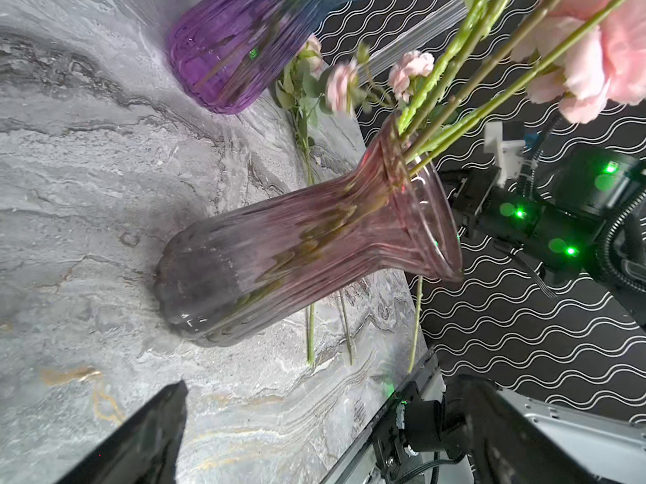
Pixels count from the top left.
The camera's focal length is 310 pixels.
Estimate the distance between the fingertips and the purple vase at column 257, row 260.
Answer:
Around 11.8 cm.
